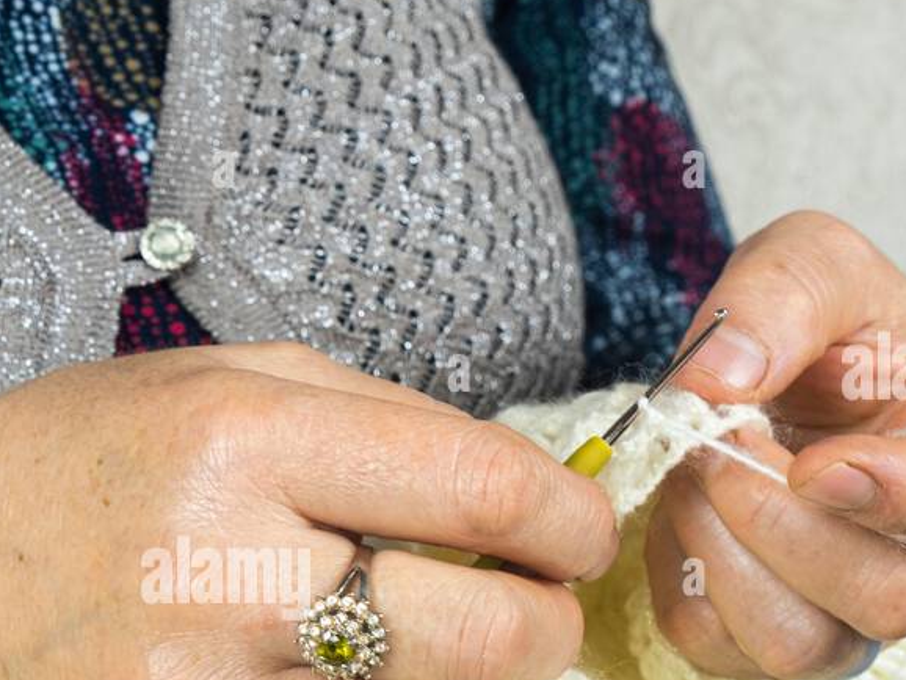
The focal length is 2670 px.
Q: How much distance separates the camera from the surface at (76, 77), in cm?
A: 66.8 cm
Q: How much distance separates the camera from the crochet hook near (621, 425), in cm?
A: 57.4 cm
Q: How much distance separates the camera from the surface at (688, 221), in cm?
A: 77.4 cm
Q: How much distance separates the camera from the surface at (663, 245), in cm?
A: 77.0 cm
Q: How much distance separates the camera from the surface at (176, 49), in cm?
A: 66.3 cm
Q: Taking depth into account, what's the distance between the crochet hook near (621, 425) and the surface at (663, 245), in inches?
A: 8.3 in
